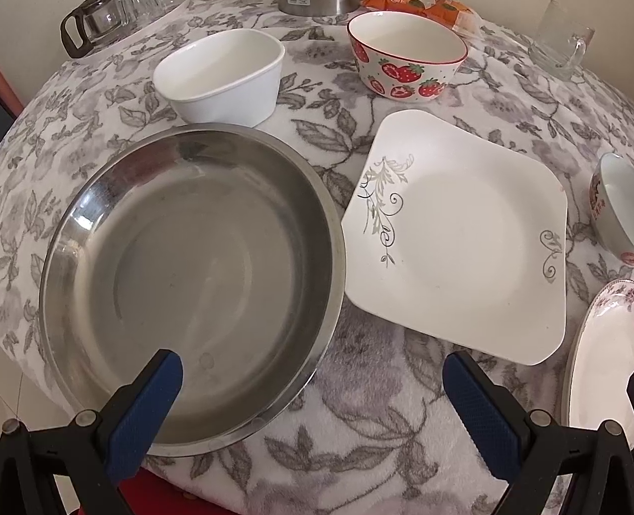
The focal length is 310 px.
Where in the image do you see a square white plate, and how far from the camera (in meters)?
(457,240), 0.204 meters

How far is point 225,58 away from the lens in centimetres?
25.3

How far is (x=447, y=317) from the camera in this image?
0.586 feet

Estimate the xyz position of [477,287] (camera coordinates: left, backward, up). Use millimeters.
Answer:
(-110, -191, -20)

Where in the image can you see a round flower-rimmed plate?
(618, 361)

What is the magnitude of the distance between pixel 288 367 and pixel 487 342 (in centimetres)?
11.8

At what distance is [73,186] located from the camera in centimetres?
24.7

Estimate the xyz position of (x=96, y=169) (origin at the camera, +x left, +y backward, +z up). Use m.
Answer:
(0.230, -0.253, 0.094)

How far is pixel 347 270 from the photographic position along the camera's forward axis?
174mm

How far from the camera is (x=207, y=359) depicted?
184 millimetres

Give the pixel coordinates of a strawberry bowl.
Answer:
(405, 54)

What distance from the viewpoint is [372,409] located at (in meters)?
0.17

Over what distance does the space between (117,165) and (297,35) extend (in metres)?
0.26

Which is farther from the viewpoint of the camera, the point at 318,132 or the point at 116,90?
the point at 116,90

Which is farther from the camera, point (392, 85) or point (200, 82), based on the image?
point (200, 82)

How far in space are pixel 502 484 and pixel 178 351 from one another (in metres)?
0.25

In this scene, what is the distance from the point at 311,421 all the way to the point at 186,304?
114 mm

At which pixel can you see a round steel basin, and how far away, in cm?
(192, 285), 20.4 cm

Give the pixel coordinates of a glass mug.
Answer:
(557, 42)

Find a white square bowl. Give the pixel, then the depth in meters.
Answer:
(222, 77), 0.272 meters

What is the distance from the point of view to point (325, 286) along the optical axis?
0.17 metres

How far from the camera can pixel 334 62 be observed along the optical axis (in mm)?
294

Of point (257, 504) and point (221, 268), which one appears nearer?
point (257, 504)
